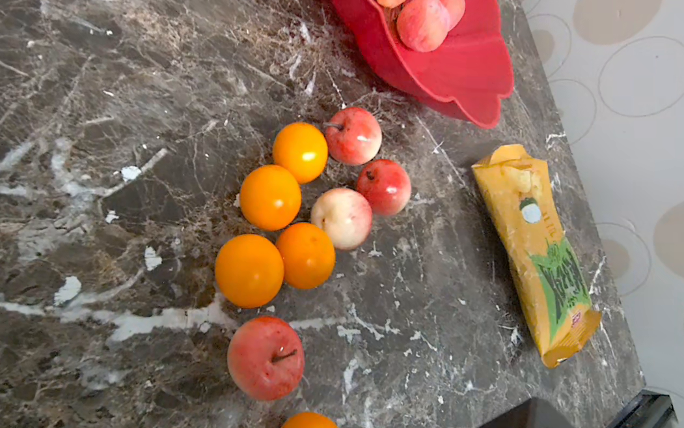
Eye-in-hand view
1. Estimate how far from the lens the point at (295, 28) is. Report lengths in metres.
Approximately 0.315 metres.
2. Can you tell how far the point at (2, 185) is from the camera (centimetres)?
Depth: 14.8 centimetres.
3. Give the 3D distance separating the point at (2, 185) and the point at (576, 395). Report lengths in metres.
It comes to 0.526 metres.
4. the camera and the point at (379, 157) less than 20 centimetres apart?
No.
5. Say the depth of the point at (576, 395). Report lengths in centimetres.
Somewhere near 49.1 centimetres.
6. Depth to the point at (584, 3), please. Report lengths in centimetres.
Roughly 77.6 centimetres.
